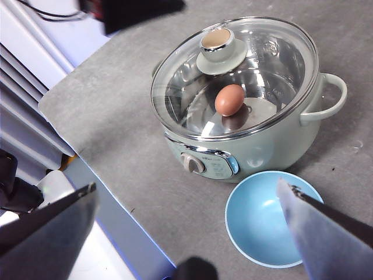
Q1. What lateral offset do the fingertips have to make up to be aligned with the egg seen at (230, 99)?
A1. right by 6.2cm

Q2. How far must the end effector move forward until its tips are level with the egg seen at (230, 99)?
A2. 29.7cm

